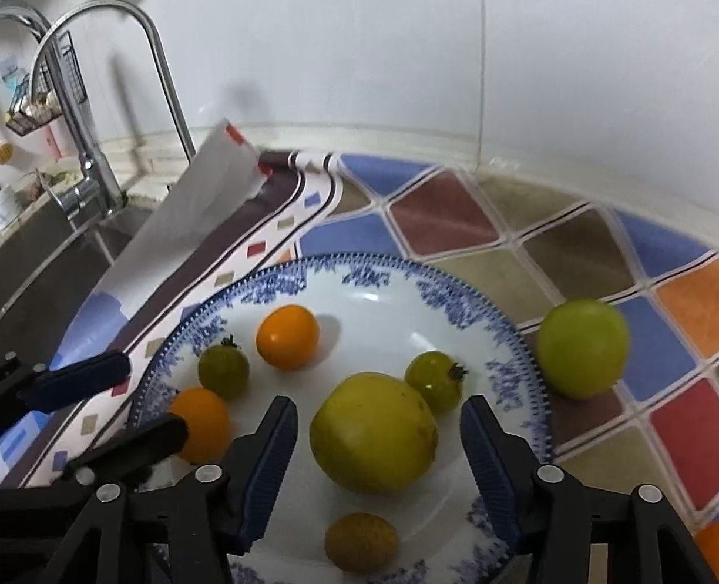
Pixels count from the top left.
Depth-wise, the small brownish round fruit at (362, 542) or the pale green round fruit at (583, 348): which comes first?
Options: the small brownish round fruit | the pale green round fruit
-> the small brownish round fruit
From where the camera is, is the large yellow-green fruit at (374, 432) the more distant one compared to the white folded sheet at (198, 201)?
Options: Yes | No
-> No
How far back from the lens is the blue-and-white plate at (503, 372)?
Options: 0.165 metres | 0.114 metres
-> 0.165 metres
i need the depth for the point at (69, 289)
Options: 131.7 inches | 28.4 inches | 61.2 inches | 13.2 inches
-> 13.2 inches
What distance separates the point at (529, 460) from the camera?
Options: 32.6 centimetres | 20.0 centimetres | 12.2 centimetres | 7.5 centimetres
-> 7.5 centimetres
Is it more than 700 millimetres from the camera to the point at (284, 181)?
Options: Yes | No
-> No
